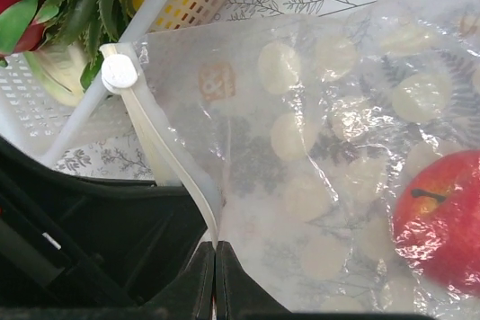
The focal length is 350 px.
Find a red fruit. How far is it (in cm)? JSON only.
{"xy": [449, 218], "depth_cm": 22.4}
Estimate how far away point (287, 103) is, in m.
0.289
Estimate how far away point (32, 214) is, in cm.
11.1
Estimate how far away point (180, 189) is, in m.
0.170
